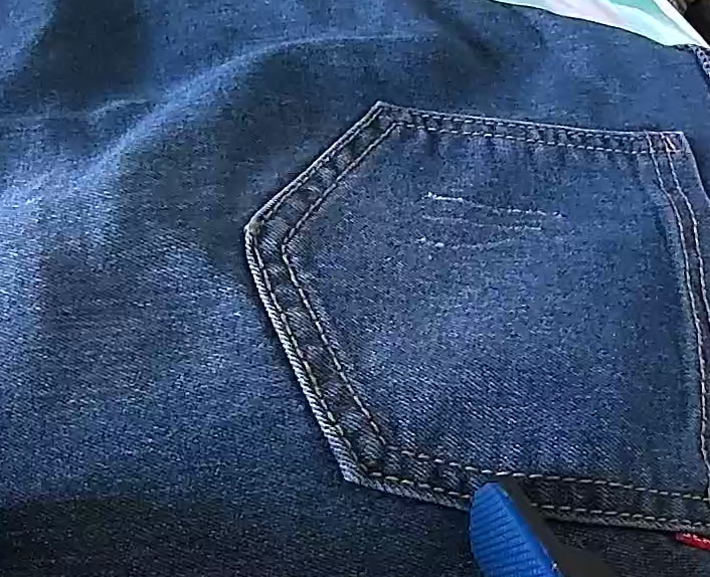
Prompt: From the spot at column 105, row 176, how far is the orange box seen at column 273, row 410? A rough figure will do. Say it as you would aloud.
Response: no orange box visible

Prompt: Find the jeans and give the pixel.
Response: column 30, row 280

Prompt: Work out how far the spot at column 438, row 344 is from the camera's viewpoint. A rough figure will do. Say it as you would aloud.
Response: one hundred thirty-seven millimetres

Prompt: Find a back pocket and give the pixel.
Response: column 485, row 311

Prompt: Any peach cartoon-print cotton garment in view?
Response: no

